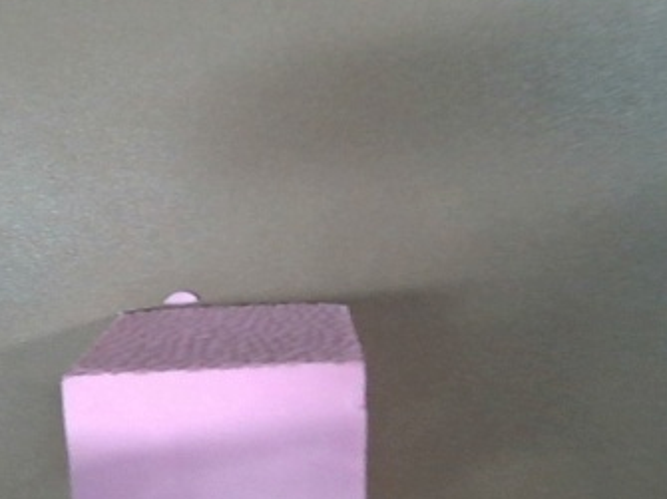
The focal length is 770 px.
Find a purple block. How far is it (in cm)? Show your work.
Location: (214, 416)
Edge pixels: (72, 487), (364, 482)
Size in the image = √((364 − 72)² + (487 − 482)²) = 292 px
Actual size ≈ 5.9 cm
Depth = focal length × actual size / size in the image = 770 × 5.9 / 292 = 15.6 cm
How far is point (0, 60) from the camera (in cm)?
20.5
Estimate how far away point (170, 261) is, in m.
0.210
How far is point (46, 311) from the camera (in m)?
0.213
